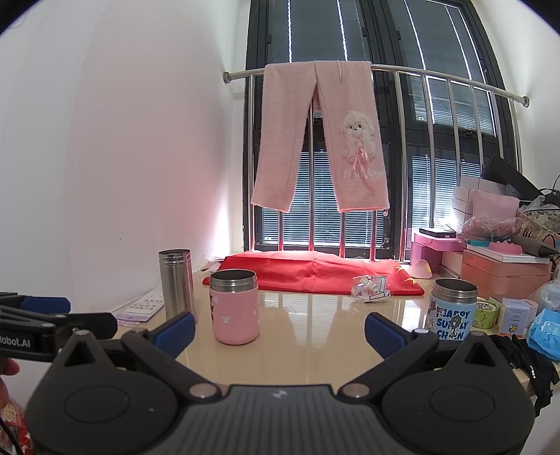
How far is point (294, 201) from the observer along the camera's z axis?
112.7cm

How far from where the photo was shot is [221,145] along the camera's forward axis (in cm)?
108.1

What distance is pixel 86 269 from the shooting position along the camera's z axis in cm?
45.3

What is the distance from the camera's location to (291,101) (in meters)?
0.949

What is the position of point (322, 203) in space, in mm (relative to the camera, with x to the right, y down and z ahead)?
(176, -211, 1104)

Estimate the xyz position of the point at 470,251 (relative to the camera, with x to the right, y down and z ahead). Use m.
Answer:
(0.522, -0.001, 0.582)

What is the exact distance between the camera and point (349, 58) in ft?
3.364

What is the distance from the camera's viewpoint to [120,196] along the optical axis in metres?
0.548

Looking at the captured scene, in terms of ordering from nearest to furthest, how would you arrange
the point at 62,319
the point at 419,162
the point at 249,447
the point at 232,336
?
1. the point at 249,447
2. the point at 62,319
3. the point at 232,336
4. the point at 419,162

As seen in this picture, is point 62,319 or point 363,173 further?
point 363,173

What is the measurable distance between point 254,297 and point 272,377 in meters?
0.134

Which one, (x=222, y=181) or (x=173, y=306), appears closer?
(x=173, y=306)

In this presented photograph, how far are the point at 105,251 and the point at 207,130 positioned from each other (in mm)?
670

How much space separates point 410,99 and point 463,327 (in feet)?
3.606

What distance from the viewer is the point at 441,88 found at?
2.887ft

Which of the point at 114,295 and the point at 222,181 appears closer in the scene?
the point at 114,295

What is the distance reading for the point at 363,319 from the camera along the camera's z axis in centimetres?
51.8

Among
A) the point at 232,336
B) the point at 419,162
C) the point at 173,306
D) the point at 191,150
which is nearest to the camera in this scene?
the point at 232,336

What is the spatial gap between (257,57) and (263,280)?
1.158m

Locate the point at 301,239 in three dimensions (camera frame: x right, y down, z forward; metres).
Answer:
(0.087, -0.057, 1.157)

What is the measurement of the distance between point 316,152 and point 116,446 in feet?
3.707

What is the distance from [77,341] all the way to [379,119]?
1.245 metres

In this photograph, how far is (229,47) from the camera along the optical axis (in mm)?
1014
